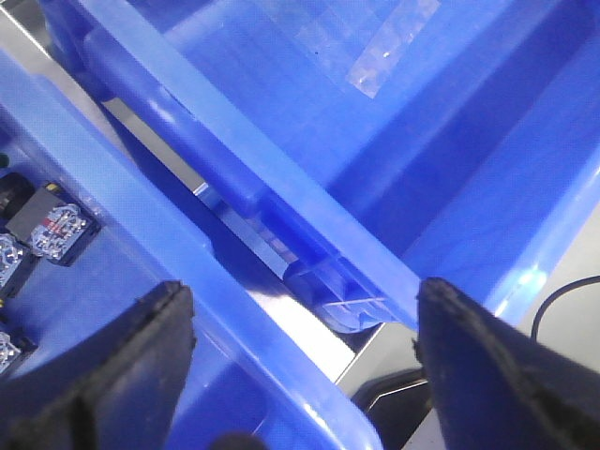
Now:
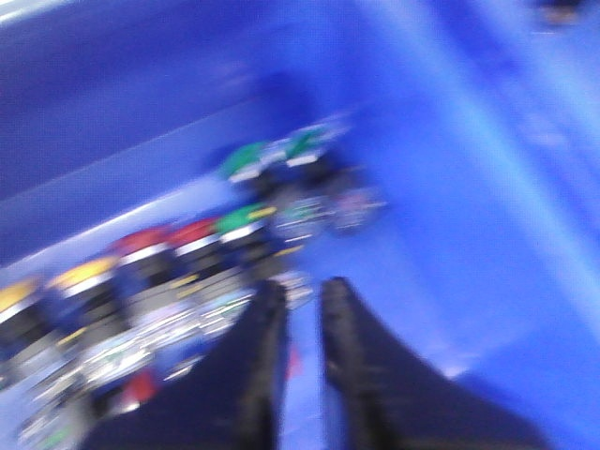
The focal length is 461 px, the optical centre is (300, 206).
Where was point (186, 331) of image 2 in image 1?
out of view
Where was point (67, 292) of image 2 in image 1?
out of view
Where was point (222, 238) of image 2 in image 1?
out of view
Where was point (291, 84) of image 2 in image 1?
out of view
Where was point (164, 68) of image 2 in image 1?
out of view
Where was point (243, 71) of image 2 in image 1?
out of view
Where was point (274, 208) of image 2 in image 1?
out of view
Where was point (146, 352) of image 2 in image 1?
out of view
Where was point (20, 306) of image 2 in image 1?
out of view
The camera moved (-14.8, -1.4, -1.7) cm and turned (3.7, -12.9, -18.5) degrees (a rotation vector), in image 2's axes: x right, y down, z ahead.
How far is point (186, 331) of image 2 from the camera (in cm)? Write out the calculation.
Same point in image 1: out of view, so can't triangulate
Depth by eye ≈ 28.6 cm
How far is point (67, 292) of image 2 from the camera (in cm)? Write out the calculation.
Same point in image 1: out of view, so can't triangulate
Depth by eye ≈ 28.5 cm
